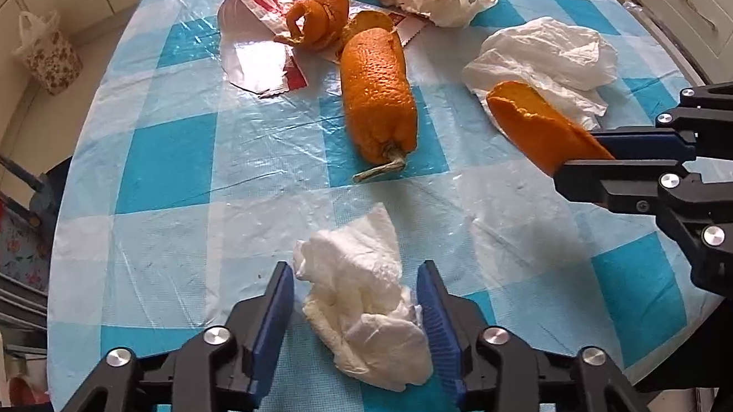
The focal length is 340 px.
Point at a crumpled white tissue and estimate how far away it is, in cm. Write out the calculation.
Location: (360, 312)
Edges: (308, 321), (410, 291)
Apparent size = sqrt((410 - 308)^2 + (321 - 291)^2) = 106 px
Physical size: about 3.5 cm
Distance = focal length * physical size / apparent size = 340 * 3.5 / 106 = 11.2 cm
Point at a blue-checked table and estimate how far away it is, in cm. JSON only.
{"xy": [177, 157], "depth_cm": 16.1}
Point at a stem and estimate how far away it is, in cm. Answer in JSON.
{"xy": [393, 164], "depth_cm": 13.2}
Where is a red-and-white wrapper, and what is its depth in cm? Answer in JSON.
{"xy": [254, 45], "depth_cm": 20.4}
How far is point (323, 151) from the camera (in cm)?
16.1
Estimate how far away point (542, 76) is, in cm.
17.3
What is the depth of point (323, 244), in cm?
10.9
